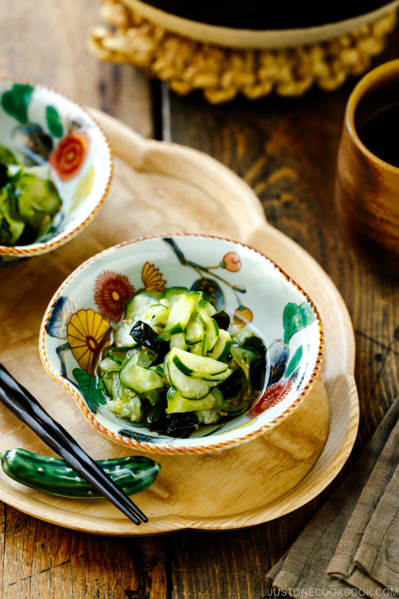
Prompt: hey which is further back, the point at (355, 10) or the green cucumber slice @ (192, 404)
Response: point at (355, 10)

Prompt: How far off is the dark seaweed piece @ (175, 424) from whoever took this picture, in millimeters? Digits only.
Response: 376

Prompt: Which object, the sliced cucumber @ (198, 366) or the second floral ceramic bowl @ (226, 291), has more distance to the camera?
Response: second floral ceramic bowl

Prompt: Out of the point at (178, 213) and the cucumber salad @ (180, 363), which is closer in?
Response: cucumber salad @ (180, 363)

